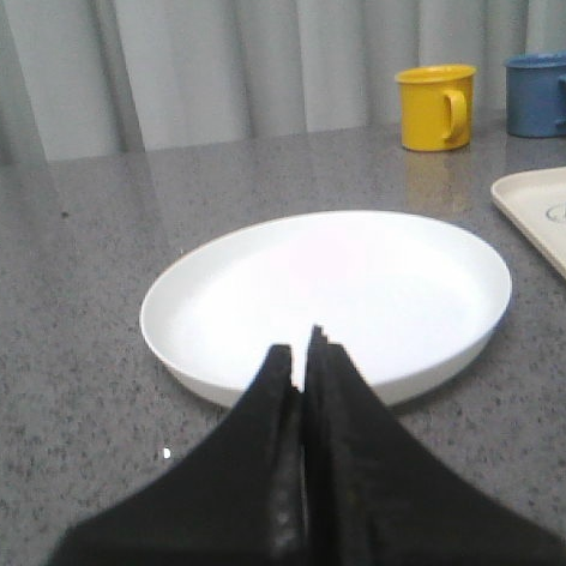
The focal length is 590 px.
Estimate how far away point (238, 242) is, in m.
0.379
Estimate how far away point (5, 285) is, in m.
0.394
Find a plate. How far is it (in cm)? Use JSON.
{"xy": [405, 289], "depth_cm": 32.0}
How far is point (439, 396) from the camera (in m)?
0.239
